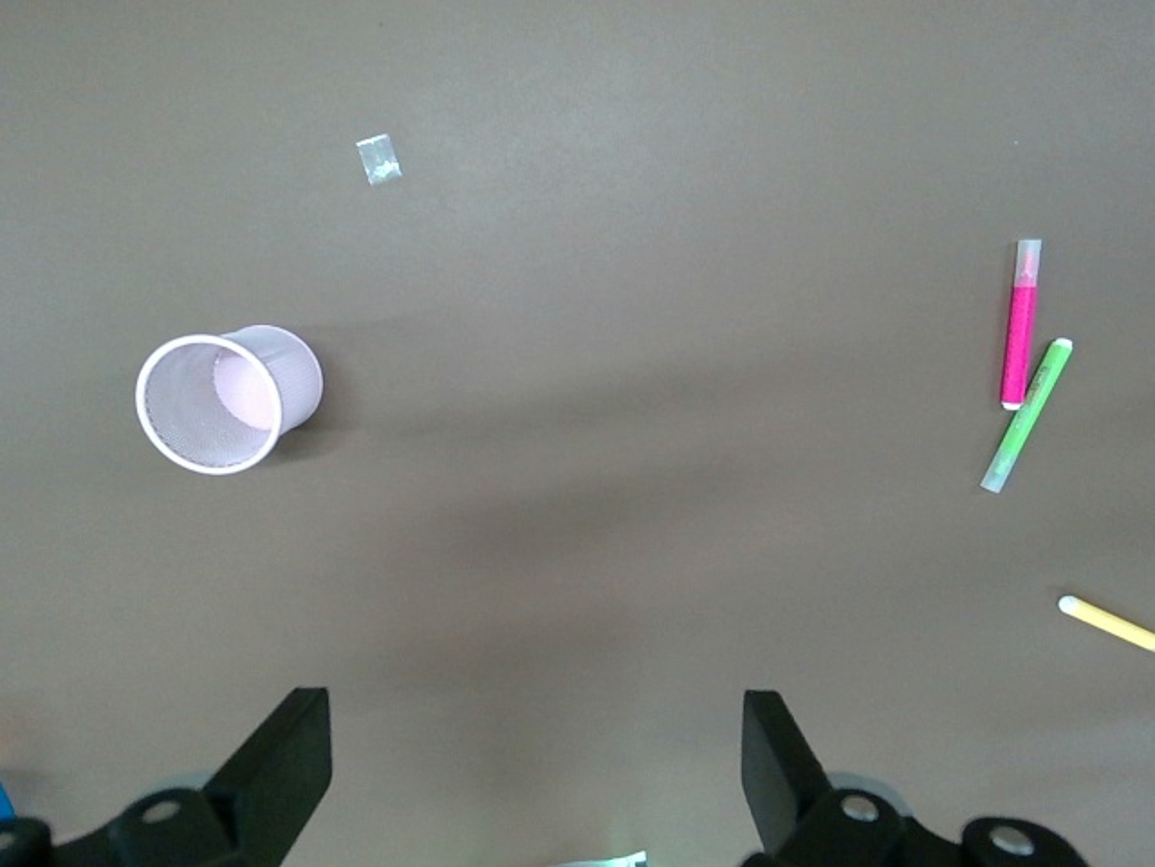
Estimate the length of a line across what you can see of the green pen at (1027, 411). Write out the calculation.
True size ≈ 13.0 cm
Edges: (988, 490), (1064, 338)
Apparent size = sqrt((1064 - 988)^2 + (490 - 338)^2) = 170 px
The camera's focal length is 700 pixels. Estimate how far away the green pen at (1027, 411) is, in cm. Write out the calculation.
Depth = focal length * true size / apparent size = 700 * 13.0 / 170 = 53.5 cm
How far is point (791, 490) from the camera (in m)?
0.57
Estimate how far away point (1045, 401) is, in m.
0.56
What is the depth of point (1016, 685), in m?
0.63
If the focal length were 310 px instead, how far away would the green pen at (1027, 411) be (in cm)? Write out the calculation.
Depth = focal length * true size / apparent size = 310 * 13.0 / 170 = 23.7 cm
